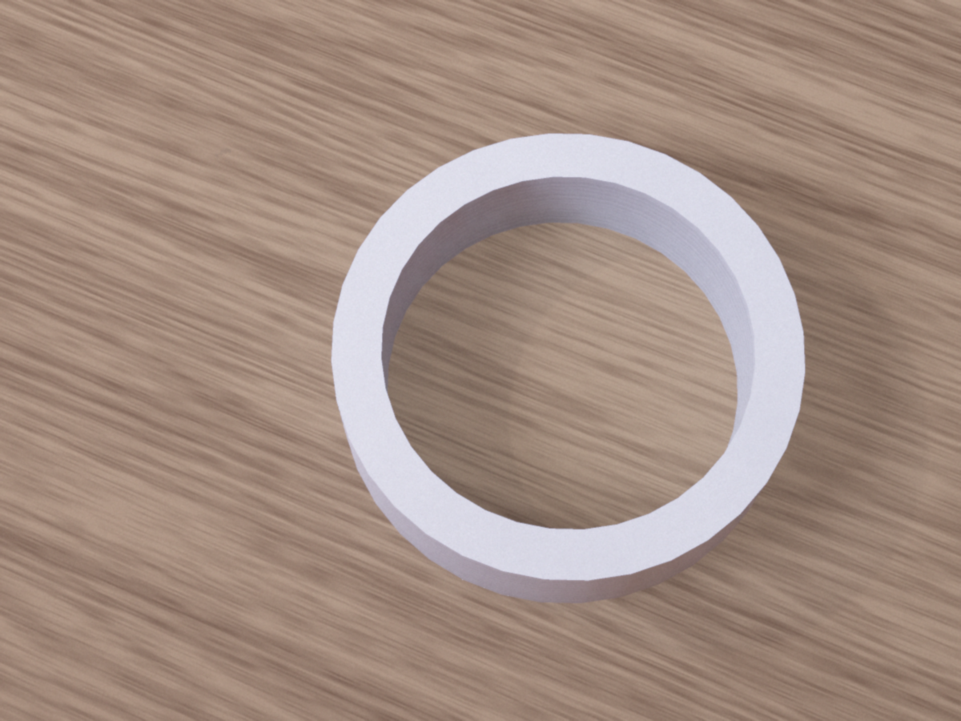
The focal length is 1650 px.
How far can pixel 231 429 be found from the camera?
0.35 m

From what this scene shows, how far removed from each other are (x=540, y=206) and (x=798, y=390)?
71 mm

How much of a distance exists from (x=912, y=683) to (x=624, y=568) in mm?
68

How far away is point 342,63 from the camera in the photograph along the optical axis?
0.38 meters

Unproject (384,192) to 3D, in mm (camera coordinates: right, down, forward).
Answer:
(-22, -38, 372)

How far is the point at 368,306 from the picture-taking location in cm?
33.8

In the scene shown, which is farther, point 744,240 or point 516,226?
point 516,226

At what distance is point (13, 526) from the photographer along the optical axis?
13.68 inches

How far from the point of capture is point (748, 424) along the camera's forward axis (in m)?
0.33

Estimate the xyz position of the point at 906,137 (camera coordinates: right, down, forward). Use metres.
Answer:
(0.097, -0.051, 0.377)

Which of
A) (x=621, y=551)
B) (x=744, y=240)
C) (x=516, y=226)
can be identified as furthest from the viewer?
(x=516, y=226)

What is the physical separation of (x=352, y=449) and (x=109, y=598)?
6.0 cm

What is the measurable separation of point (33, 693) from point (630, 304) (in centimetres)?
15.0

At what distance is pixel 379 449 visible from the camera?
0.33 metres

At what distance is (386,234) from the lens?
343 mm

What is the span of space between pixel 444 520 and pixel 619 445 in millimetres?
49

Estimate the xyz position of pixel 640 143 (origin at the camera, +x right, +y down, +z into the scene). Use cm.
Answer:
(3.6, -4.9, 37.6)

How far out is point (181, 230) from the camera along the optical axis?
1.212 feet

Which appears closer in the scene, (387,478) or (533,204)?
(387,478)

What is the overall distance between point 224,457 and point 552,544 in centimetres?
7.7

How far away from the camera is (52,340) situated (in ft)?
1.18

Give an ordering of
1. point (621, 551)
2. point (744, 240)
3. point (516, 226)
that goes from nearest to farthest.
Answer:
point (621, 551) → point (744, 240) → point (516, 226)
